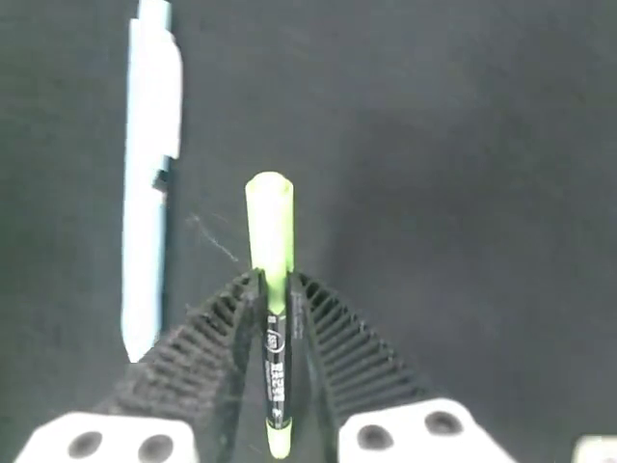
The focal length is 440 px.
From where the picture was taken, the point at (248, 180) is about 18.7 cm away.
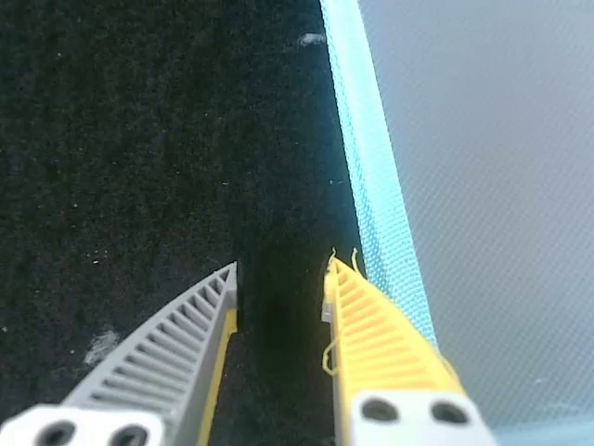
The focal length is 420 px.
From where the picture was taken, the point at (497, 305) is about 14.5 cm away.
